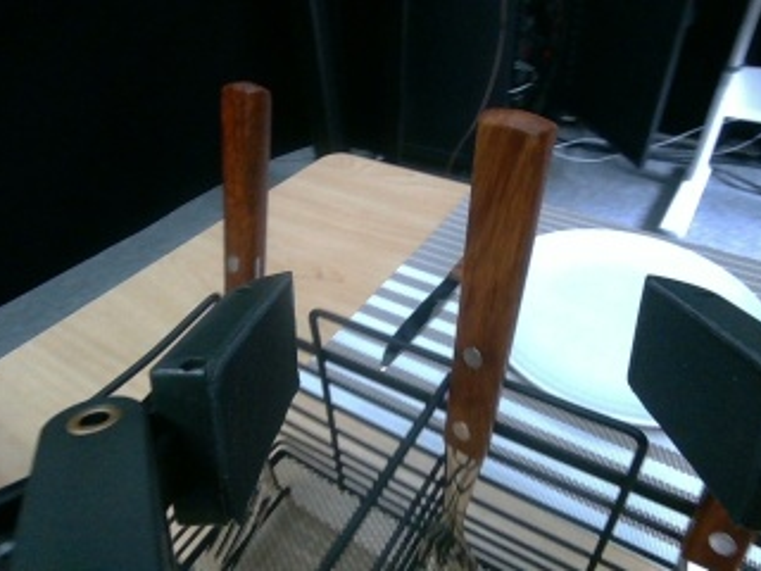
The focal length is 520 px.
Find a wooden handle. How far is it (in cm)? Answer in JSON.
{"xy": [243, 96], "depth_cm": 16.1}
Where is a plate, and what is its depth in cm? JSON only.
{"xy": [590, 265], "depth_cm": 42.5}
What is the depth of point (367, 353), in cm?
36.4
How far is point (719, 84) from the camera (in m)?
1.52
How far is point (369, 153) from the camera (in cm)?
160.7
